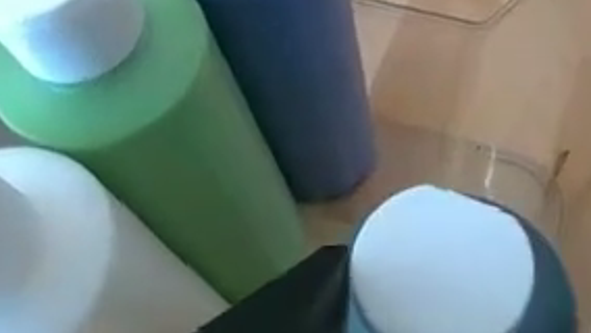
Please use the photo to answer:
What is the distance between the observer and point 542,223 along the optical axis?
0.265 m

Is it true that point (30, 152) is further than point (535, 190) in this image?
No

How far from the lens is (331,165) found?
0.259 meters

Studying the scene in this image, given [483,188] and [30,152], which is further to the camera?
[483,188]

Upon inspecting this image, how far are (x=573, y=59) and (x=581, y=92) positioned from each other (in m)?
0.018

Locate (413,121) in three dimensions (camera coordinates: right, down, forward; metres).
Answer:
(0.053, -0.020, 0.297)

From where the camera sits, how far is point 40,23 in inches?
5.35

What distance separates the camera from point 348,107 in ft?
0.777

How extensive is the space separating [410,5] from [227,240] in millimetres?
169

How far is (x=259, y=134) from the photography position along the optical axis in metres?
0.215

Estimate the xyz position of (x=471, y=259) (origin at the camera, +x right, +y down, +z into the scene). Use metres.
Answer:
(0.026, 0.014, 0.098)

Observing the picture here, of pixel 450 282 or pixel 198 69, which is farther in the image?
pixel 198 69

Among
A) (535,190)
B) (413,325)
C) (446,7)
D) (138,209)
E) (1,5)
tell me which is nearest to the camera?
(413,325)

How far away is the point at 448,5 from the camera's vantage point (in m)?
0.321

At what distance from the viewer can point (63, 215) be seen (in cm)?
14.2

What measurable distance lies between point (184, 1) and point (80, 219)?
5.5cm

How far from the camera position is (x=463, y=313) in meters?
0.094

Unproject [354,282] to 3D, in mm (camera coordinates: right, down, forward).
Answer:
(9, 17, 101)

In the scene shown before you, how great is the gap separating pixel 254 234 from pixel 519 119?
133 millimetres

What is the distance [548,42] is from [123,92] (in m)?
0.218

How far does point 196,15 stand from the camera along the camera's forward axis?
0.163 m

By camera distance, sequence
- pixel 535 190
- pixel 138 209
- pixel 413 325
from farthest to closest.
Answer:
1. pixel 535 190
2. pixel 138 209
3. pixel 413 325

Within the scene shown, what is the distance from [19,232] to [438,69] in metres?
0.216
